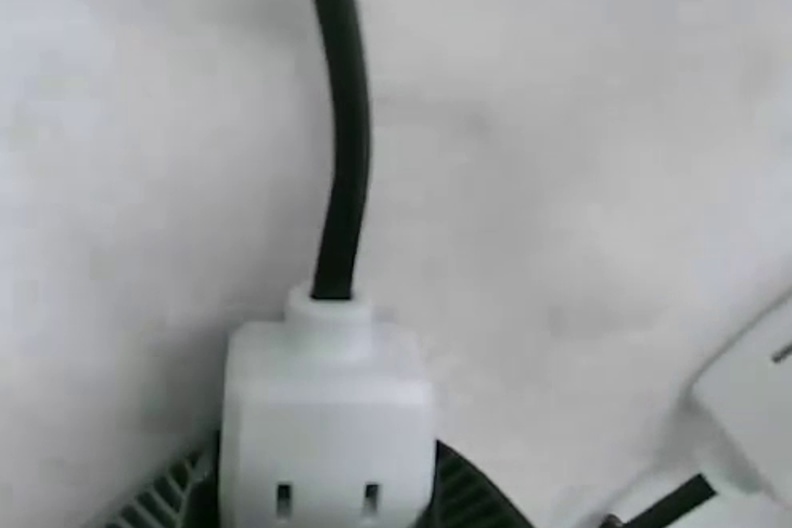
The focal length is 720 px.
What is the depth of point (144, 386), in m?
0.107
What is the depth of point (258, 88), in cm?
8.2
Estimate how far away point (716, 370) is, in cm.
13.1
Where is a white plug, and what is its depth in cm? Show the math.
Location: (328, 396)
Edges: (221, 460), (434, 460)
Apparent span = 434 - 221 = 213 px
True span ≈ 2.9 cm
Distance = focal length · true span / apparent span = 720 · 2.9 / 213 = 9.8 cm
